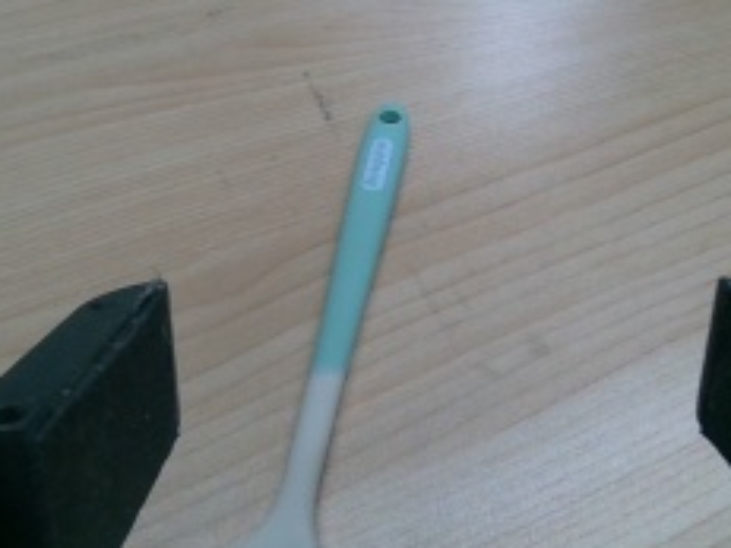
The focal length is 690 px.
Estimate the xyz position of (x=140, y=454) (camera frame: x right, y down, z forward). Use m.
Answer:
(-0.029, 0.023, 0.087)

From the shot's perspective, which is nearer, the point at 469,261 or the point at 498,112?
the point at 469,261

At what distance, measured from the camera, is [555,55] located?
0.876 feet

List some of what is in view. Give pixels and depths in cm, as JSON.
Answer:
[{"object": "teal-handled basting brush", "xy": [327, 410], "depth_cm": 17.6}]

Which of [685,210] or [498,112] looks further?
[498,112]

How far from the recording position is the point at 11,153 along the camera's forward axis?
9.40 inches

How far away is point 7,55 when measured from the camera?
272 millimetres

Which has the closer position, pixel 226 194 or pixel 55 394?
pixel 55 394

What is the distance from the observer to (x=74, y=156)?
237 millimetres

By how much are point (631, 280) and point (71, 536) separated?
0.17 meters

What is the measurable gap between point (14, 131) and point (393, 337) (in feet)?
0.52

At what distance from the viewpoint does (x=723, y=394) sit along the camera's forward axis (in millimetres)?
93

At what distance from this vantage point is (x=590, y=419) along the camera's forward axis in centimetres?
17.6

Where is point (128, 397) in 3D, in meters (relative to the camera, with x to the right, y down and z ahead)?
(-0.029, 0.015, 0.083)

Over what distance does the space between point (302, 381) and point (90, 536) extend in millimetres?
111

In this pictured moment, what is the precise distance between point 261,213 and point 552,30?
0.480ft

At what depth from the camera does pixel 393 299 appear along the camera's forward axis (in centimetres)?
20.0

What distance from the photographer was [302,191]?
0.741 ft
